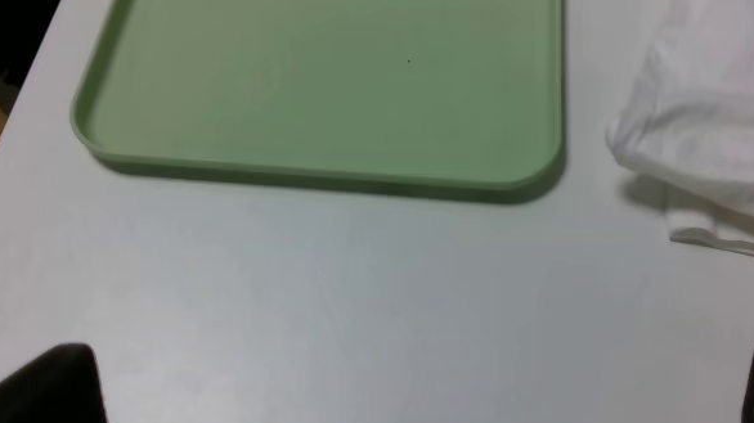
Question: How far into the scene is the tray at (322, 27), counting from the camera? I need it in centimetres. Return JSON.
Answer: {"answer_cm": 45.9}

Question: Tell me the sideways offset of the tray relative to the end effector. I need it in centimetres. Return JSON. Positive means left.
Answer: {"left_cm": 4.4}

